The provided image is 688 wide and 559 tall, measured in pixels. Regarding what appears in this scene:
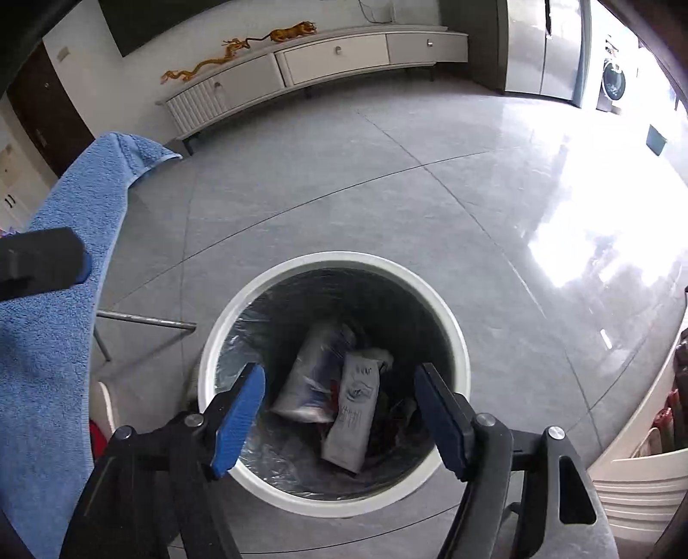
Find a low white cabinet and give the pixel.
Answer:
[336, 56]

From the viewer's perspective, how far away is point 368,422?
0.902 feet

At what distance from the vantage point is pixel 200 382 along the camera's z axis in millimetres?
224

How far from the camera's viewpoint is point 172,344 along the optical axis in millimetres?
571

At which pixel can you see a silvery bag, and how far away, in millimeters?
(310, 379), 306 millimeters

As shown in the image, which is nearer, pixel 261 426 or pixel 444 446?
pixel 444 446

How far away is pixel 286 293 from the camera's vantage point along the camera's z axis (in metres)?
0.29

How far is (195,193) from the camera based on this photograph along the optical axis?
2.937 ft

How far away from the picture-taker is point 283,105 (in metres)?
1.21

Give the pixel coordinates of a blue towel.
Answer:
(56, 344)

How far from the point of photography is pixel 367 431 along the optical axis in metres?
0.27

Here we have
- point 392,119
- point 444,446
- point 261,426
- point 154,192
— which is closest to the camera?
point 444,446

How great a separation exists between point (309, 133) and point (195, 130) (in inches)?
26.49

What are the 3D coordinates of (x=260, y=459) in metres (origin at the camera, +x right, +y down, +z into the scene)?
(-0.076, 0.152, 0.210)

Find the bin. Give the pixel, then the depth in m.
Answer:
[336,260], 0.268 m

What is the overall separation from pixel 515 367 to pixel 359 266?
0.39m

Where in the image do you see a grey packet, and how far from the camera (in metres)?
(355, 413), 0.284 metres

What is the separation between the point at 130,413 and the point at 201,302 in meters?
0.38

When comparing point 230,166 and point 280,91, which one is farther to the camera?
point 280,91

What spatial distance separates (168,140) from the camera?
46.68 inches

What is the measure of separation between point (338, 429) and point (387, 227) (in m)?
0.49

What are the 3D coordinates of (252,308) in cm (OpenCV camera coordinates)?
(-9.3, 0.9, 27.1)
